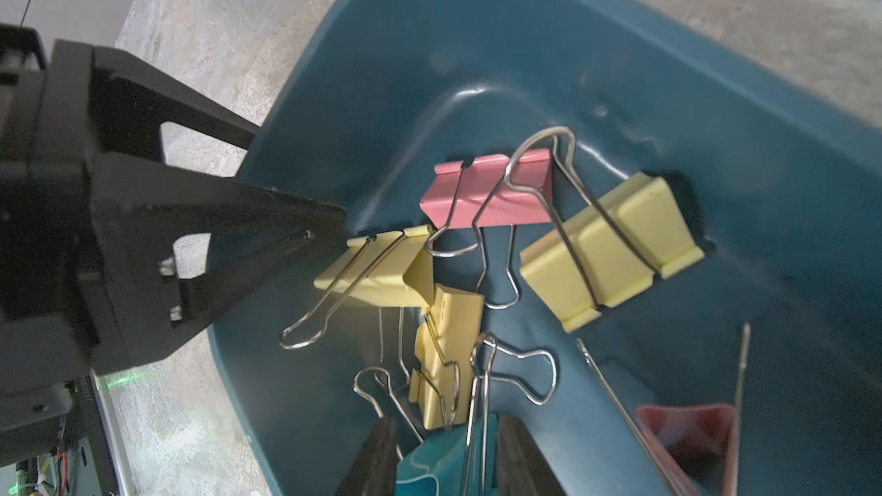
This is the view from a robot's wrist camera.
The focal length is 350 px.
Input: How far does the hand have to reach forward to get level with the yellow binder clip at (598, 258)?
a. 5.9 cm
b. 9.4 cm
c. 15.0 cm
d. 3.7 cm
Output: d
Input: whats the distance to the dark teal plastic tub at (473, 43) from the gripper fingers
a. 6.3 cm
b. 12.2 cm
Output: b
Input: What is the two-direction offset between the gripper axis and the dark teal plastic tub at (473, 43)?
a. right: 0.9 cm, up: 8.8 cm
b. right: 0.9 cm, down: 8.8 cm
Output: a
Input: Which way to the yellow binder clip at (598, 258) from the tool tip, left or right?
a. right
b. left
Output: a
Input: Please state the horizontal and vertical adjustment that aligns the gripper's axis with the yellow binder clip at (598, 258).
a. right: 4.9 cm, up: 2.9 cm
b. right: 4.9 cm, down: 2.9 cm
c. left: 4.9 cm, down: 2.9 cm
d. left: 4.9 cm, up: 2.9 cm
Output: a
